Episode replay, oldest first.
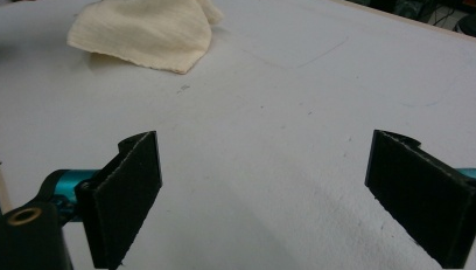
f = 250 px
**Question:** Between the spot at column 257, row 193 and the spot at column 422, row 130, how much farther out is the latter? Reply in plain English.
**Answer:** Close to 4.6 cm.

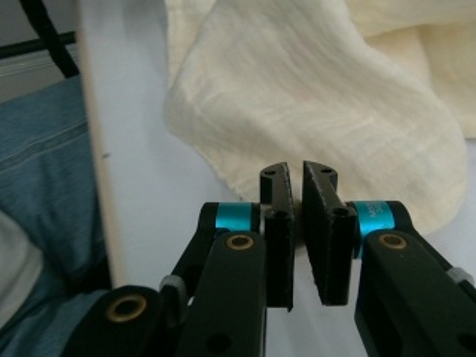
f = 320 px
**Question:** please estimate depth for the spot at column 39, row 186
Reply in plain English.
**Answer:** I'd say 29.2 cm.

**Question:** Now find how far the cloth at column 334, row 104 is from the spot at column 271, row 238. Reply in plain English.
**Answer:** Looks like 10.2 cm.

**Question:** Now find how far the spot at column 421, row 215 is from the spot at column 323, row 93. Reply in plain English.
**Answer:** It comes to 7.3 cm.

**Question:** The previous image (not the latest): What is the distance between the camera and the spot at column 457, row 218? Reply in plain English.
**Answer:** The depth is 6.3 cm.

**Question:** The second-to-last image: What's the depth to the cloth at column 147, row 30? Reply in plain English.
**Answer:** 28.8 cm, roughly.

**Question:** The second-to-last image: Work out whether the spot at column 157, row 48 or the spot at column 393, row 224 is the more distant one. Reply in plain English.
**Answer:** The spot at column 157, row 48 is deeper.

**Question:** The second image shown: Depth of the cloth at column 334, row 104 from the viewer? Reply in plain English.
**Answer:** 15.8 cm from the camera.

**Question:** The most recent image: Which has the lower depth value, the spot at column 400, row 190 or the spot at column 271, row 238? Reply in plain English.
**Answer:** The nearer one is the spot at column 271, row 238.

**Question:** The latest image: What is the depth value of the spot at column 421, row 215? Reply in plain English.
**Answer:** It's about 13.5 cm away.

